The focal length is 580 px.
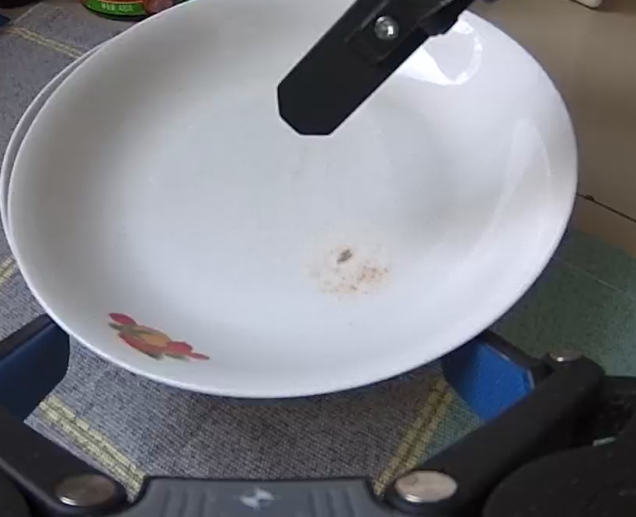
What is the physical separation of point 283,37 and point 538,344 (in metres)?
0.149

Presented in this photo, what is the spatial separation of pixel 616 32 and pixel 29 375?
0.423m

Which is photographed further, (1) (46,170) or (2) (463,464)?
(1) (46,170)

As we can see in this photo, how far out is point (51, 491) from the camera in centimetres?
6.1

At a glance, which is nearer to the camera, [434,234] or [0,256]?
[434,234]

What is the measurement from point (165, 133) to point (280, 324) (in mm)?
79

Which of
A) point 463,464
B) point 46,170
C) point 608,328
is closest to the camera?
point 463,464

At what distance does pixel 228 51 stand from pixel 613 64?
27.2cm

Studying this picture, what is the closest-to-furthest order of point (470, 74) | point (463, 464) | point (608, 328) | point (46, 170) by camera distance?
1. point (463, 464)
2. point (46, 170)
3. point (470, 74)
4. point (608, 328)

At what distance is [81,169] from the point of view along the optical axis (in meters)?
0.168

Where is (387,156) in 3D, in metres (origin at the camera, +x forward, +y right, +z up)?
(0.189, 0.023, 0.033)

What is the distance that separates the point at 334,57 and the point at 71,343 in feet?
0.426

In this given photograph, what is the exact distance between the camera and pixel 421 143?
7.39 inches

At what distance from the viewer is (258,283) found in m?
0.164

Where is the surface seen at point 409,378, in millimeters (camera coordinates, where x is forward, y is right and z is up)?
(191, 31, -41)

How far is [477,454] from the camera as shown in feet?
0.241

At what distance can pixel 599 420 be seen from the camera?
9.3 cm

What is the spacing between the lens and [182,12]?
19.9cm

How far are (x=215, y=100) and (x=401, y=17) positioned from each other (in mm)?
95

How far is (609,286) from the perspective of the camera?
0.714 ft

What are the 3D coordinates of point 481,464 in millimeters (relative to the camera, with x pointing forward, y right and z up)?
(71, 22, -28)

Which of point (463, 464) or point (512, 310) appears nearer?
point (463, 464)

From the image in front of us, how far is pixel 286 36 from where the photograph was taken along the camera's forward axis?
208mm
